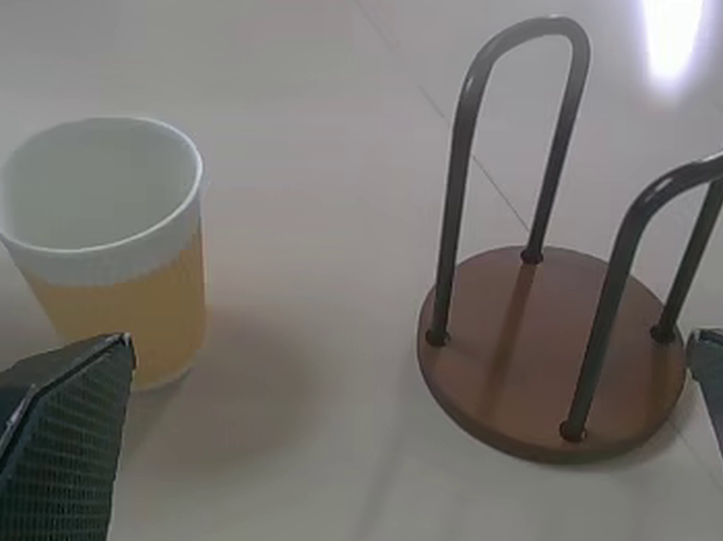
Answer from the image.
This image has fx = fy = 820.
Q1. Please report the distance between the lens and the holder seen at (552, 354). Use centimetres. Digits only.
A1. 32.3

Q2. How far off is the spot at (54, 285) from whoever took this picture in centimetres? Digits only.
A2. 26.1

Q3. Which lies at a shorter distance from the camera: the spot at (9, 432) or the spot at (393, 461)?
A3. spot at (9, 432)

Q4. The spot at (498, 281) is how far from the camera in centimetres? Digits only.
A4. 34.9

